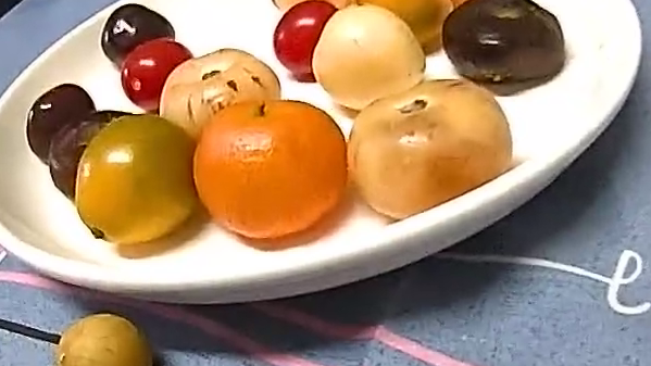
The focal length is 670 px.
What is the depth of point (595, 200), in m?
0.187
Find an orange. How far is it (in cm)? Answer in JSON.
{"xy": [271, 162], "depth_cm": 17.7}
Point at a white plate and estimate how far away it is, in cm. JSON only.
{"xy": [216, 1], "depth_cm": 31.9}
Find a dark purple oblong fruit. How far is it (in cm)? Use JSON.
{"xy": [65, 103], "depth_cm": 23.9}
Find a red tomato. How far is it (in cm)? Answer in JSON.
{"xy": [301, 25], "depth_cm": 24.8}
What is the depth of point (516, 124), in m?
0.214
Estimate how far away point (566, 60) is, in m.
0.231
